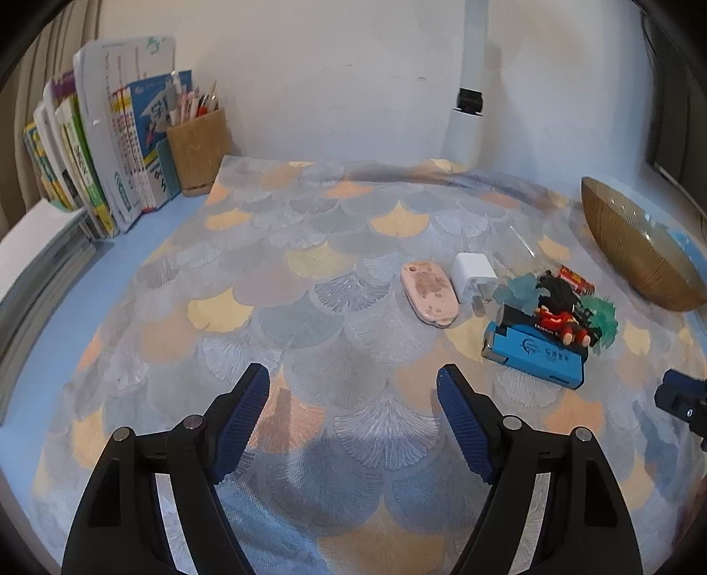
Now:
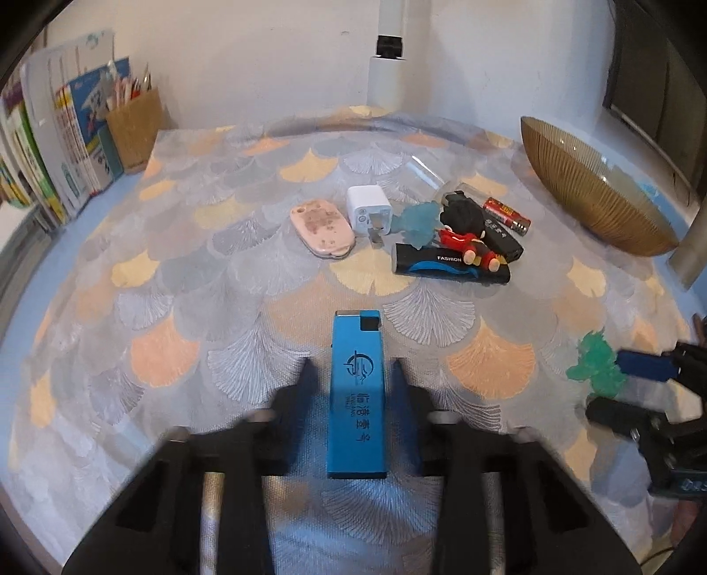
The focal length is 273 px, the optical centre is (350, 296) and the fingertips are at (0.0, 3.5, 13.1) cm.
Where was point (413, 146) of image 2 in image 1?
[492, 206]
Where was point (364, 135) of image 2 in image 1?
[446, 190]
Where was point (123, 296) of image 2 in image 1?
[210, 341]
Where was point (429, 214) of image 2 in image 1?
[528, 290]
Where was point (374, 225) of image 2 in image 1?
[483, 296]
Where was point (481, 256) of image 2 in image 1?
[575, 334]
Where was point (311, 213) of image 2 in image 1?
[422, 275]
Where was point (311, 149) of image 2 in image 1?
[400, 201]
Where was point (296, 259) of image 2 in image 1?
[412, 324]
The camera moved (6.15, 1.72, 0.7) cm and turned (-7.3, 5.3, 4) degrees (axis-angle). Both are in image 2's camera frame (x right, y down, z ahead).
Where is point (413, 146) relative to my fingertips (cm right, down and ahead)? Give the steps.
Match in image 1: (492, 206)
Lens distortion: too large to triangulate
Depth by eye ≈ 26.0 cm
Right of the camera ≈ 6.8 cm
Down from the camera ≈ -16.3 cm
From the fingertips = (right, down, depth) − fingertips = (6.8, -16.3, 26.0) − (0.0, 3.5, 13.1) = (6.8, -19.8, 12.9) cm
Between the fingers? no
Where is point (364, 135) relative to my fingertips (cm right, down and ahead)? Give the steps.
Match in image 1: (446, 190)
Lens distortion: too large to triangulate
Depth by eye ≈ 27.3 cm
Right of the camera ≈ 1.5 cm
Down from the camera ≈ -18.4 cm
From the fingertips = (right, down, depth) − fingertips = (1.5, -18.4, 27.3) − (0.0, 3.5, 13.1) = (1.5, -21.9, 14.2) cm
Between the fingers? no
